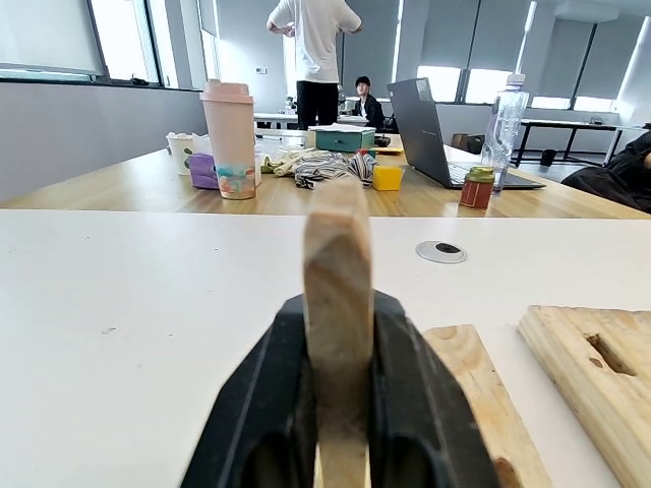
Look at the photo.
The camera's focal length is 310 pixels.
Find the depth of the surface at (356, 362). Approx. 64 millimetres.
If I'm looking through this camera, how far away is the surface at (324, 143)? Approx. 1006 millimetres.
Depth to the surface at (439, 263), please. Approx. 314 millimetres.
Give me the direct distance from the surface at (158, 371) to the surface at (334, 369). Approx. 164 millimetres.
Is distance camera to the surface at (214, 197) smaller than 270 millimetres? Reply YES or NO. NO.
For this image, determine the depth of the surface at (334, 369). Approx. 64 millimetres.
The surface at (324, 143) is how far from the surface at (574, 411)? Approx. 981 millimetres.
